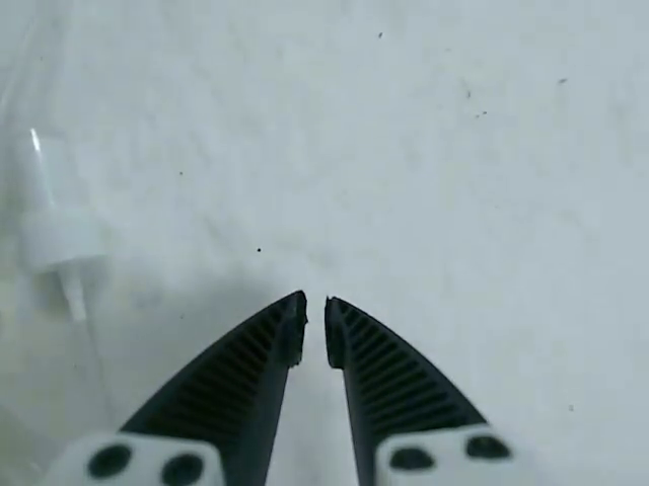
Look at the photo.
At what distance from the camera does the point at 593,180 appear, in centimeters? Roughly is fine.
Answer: It's 17 centimeters away.
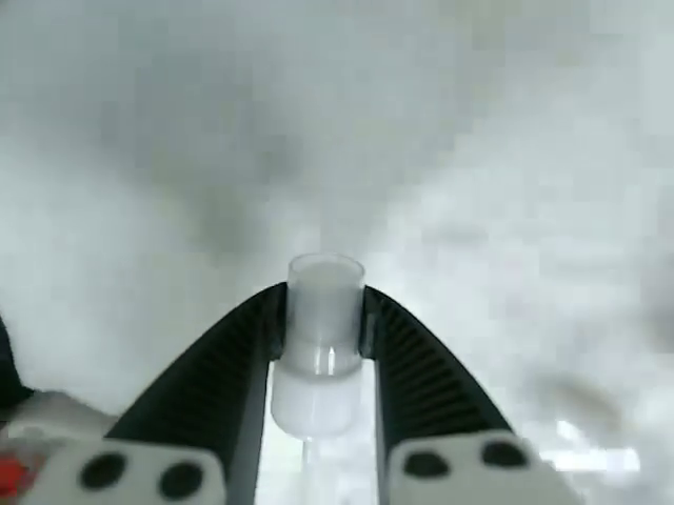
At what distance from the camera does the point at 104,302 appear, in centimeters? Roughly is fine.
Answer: It's 17 centimeters away.
